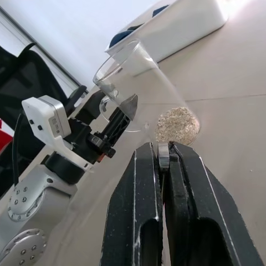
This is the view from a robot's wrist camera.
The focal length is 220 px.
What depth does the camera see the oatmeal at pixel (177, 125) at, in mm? 232 millimeters.
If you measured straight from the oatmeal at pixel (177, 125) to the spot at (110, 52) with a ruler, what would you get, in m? 0.325 meters.
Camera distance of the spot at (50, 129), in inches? 8.5 inches.
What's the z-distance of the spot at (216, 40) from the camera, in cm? 34.5 centimeters.
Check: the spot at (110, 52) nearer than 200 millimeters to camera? No.
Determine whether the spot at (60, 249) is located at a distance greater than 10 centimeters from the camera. Yes.
